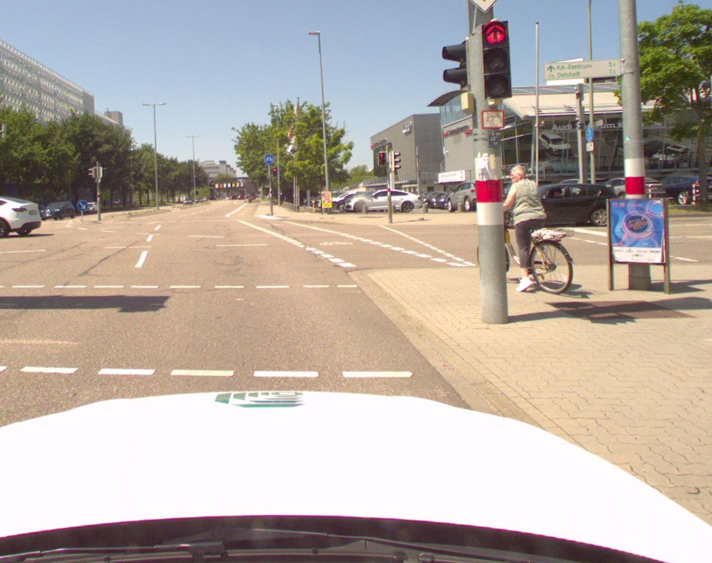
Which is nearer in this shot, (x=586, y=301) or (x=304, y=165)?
(x=586, y=301)

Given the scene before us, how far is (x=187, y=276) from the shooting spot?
367 inches

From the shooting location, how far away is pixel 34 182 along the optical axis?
64.1 m

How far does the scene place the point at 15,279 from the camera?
8628 mm

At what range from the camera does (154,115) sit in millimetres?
46962

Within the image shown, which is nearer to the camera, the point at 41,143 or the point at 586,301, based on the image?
the point at 586,301

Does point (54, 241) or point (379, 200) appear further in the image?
point (379, 200)

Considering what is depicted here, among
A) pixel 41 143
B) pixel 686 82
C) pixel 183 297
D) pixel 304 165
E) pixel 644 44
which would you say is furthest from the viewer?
pixel 41 143

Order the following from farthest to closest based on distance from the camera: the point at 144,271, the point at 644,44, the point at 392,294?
the point at 644,44, the point at 144,271, the point at 392,294

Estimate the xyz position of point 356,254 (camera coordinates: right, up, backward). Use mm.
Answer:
(-27, 607, -12410)

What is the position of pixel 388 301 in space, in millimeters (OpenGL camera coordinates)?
(382, -241, -7519)

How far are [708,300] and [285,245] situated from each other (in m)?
9.02

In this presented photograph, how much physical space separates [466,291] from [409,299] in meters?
0.94

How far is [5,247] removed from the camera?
14.7 meters

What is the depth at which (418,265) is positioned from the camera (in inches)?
425

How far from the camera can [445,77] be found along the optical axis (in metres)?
6.29

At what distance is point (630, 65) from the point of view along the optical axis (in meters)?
22.6

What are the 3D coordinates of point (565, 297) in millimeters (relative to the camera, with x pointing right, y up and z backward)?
(2637, -152, -7827)

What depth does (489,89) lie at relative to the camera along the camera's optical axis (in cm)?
5126

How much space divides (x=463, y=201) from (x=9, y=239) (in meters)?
21.7

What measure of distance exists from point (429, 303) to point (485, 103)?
162 ft

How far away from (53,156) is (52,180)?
35.5 ft

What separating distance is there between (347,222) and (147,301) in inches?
704
